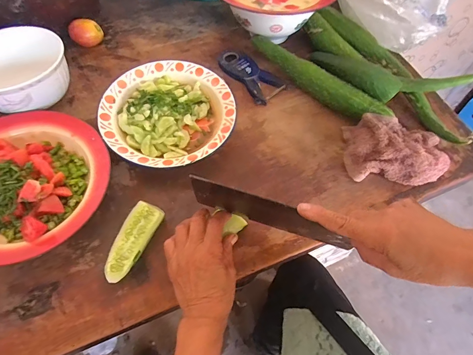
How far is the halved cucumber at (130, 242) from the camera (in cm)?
42.7
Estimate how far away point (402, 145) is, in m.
0.474
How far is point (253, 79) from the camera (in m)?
0.588
